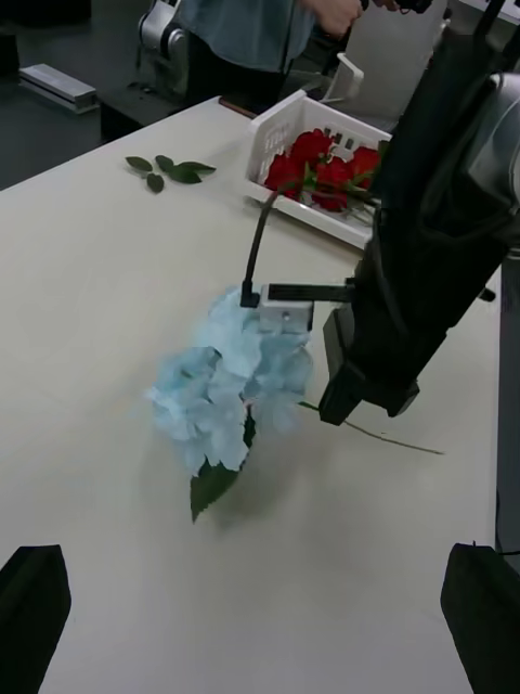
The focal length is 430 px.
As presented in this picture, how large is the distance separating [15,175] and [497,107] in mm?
2098

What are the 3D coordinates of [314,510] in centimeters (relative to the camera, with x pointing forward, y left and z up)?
(39.8, -5.4, -15.3)

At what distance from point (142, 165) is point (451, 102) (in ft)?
1.852

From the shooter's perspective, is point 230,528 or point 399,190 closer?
point 399,190

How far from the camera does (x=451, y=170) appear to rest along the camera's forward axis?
25.4cm

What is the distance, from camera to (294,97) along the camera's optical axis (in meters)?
0.778

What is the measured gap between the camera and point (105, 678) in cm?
28.2

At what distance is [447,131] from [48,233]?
48.8cm

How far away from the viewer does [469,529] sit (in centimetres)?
42.6

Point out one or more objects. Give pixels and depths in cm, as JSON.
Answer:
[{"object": "red flowers", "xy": [320, 172], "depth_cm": 71.4}, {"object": "blue flower", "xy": [228, 380], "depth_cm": 33.3}]

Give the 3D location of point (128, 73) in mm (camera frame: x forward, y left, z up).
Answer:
(2915, 895, 1902)

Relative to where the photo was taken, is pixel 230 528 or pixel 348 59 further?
pixel 348 59

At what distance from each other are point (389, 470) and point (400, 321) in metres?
0.226

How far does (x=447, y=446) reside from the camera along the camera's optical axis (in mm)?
491

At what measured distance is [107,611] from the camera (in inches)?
12.06

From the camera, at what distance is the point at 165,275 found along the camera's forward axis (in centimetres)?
55.4

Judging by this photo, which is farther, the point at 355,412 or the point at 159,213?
the point at 159,213

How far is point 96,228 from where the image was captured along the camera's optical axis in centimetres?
58.1
